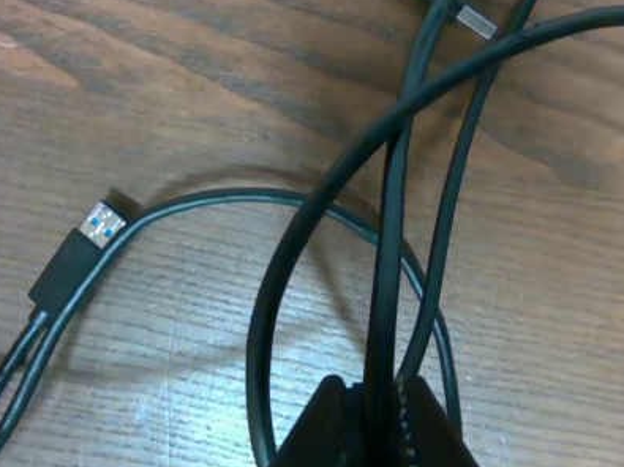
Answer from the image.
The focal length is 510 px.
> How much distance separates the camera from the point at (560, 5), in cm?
16.1 cm.
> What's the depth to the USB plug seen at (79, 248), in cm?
17.8 cm.
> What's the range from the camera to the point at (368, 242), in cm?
17.2 cm.
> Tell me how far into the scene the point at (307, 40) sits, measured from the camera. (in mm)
168 mm.
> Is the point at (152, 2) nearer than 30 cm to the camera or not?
Yes.
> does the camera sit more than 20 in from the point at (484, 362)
No.
